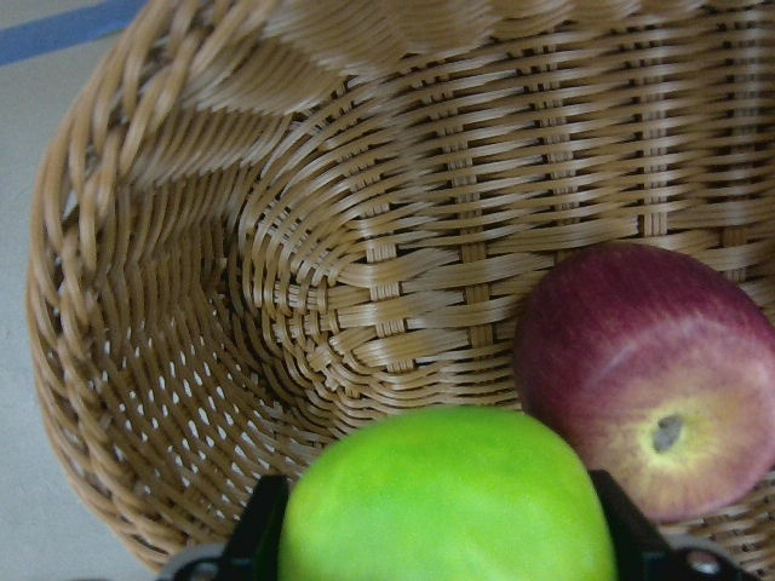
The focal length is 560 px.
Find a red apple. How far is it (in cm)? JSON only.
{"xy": [644, 354], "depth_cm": 14.4}
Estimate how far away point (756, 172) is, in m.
0.190
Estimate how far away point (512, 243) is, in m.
0.196
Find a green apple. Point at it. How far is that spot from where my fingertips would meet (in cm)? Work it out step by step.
Where the fingertips would meet: at (431, 493), depth ≈ 16.0 cm
Green apple: at (461, 493), depth ≈ 12.5 cm
Ahead = object depth - fingertip depth = 12.5 - 16.0 = -3.5 cm
Right of the fingertips ≈ 0.4 cm
Down from the fingertips ≈ -1.3 cm
Distance = sqrt(ahead^2 + right^2 + down^2) = sqrt((-3.5)^2 + 0.4^2 + (-1.3)^2) = 3.8 cm
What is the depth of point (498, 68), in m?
0.174
